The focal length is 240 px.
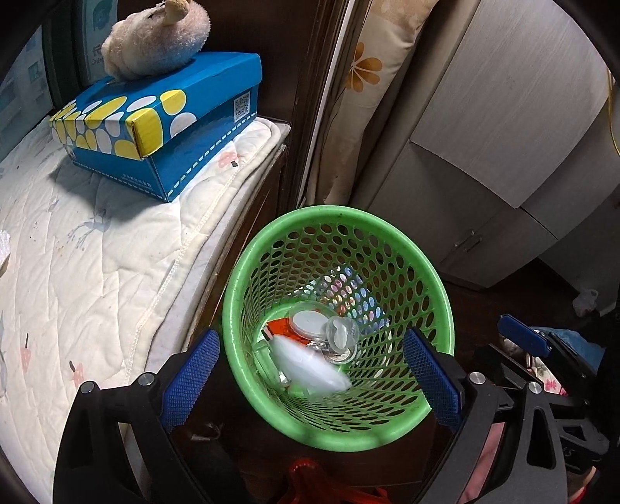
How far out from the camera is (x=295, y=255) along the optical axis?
32.2cm

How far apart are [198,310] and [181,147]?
12.7 centimetres

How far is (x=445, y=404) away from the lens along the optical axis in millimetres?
64

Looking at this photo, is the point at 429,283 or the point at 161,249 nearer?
the point at 161,249

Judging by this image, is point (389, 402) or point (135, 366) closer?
point (135, 366)

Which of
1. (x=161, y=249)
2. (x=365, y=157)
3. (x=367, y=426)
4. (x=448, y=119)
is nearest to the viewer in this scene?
(x=161, y=249)

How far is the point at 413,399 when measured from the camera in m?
0.240

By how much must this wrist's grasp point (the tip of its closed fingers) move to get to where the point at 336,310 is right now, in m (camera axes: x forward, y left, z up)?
(0.326, -0.054, -0.056)

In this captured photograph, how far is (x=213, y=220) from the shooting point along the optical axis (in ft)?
0.572

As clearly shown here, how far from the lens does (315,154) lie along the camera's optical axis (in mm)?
702

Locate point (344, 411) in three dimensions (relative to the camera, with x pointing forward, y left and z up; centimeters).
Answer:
(26.4, -4.5, -19.2)

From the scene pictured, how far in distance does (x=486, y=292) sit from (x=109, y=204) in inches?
52.05

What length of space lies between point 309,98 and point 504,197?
0.548m

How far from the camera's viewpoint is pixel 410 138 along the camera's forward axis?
44.3cm

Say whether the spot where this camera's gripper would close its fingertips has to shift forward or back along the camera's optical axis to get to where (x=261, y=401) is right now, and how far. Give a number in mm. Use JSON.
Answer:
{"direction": "forward", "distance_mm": 35}

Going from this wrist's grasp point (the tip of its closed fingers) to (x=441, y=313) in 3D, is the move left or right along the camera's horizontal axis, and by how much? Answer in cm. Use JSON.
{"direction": "right", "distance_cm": 17.1}

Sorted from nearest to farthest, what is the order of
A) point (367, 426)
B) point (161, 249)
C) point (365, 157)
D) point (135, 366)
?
point (135, 366) < point (161, 249) < point (367, 426) < point (365, 157)

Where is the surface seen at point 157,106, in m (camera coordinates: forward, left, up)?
(0.103, 0.096, 0.099)

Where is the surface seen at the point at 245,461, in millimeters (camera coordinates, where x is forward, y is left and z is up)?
(497, 187, -576)

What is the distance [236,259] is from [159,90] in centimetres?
16.6

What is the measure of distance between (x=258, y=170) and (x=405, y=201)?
0.504 m

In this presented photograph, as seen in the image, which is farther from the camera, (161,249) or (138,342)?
(161,249)

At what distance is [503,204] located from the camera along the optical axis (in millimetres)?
476

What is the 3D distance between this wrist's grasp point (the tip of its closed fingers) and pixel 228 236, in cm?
10.5

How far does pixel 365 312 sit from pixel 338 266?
0.328 ft

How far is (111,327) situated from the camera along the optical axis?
0.392 feet

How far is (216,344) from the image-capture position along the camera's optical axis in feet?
0.356
